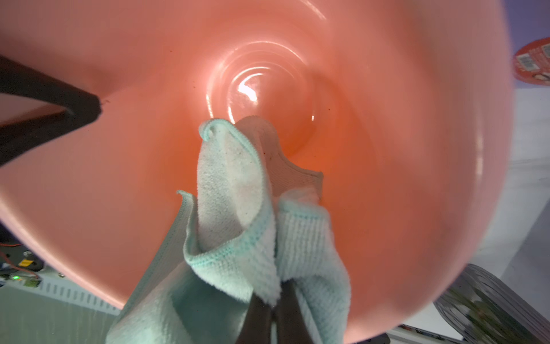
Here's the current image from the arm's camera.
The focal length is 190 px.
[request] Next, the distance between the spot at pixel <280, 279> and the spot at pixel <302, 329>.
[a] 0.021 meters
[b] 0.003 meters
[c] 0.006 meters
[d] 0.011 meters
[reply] a
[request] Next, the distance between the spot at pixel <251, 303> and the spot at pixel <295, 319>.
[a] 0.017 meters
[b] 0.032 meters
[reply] a
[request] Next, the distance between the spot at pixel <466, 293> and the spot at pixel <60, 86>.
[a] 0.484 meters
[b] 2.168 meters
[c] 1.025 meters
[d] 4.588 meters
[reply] a
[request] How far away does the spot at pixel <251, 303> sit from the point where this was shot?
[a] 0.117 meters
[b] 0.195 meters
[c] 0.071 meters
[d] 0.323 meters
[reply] c
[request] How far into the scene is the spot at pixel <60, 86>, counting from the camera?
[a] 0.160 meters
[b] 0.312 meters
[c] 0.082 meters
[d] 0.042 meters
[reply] c
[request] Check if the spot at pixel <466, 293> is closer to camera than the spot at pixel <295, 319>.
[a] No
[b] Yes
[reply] a
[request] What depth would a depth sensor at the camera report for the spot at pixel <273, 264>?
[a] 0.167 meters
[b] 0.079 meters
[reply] b
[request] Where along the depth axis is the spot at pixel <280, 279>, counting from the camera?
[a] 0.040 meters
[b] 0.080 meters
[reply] b
